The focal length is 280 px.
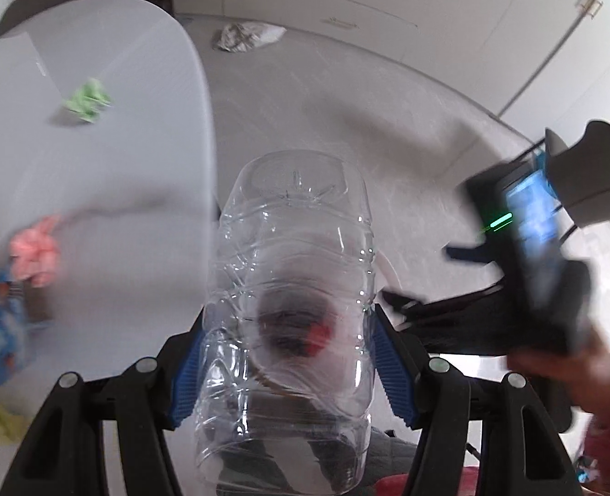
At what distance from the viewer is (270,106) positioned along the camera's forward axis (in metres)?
1.158

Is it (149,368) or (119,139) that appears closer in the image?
(149,368)

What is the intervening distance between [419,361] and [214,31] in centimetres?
194.5

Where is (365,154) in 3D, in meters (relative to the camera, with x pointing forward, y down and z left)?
(1.155, -0.401, -0.262)

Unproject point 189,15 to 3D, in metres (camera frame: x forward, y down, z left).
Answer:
(1.345, -1.615, 0.780)

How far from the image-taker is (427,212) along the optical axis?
1119mm

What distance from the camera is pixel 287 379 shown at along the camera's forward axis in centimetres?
8.5

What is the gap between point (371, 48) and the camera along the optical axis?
1388 millimetres

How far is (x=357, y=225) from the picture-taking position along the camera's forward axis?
14.0 cm

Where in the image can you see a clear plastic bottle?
[292, 311]

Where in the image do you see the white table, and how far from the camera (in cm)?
(113, 173), 16.9 cm

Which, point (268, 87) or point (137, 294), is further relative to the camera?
point (268, 87)

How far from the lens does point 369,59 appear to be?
142.2cm

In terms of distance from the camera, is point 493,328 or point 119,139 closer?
point 493,328

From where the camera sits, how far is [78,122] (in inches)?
6.99

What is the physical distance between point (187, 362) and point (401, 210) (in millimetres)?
1117

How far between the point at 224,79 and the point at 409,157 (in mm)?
965

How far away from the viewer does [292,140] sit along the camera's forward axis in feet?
3.647

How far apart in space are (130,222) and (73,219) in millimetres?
52
